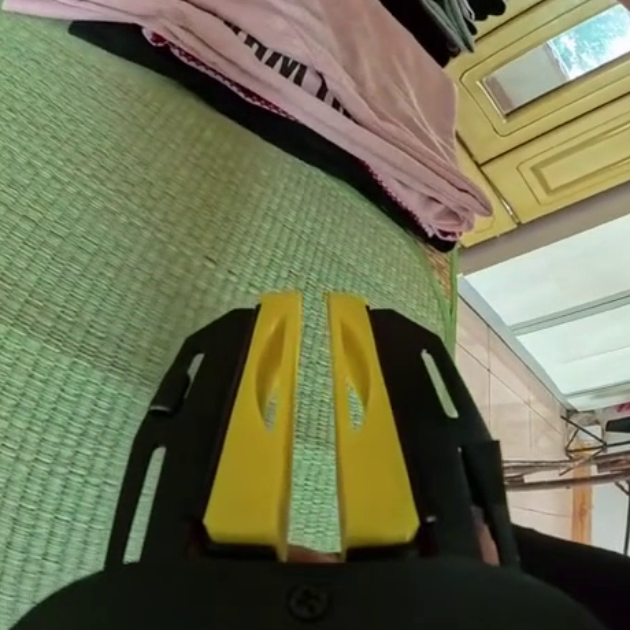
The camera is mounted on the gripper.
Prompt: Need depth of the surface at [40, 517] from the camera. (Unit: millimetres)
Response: 158 mm

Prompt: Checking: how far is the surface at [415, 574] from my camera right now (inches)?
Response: 2.0 in

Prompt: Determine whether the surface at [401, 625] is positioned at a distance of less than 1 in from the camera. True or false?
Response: False

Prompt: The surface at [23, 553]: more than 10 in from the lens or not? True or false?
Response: False

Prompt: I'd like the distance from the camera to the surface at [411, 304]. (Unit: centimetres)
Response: 42.6 cm

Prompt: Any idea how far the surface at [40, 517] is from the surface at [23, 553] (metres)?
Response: 0.024 m

